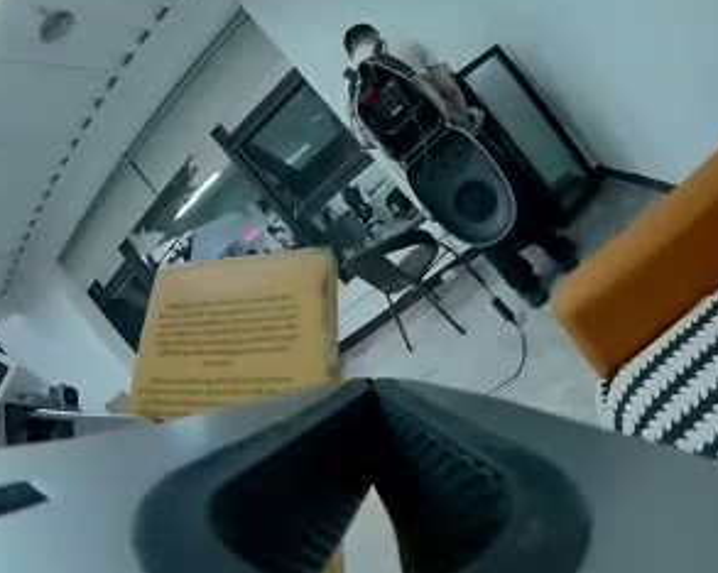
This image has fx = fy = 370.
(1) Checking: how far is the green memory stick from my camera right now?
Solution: I don't see a green memory stick.
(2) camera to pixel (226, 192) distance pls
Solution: 2.97m
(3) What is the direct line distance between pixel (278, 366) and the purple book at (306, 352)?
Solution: I don't see the purple book anywhere in the frame.
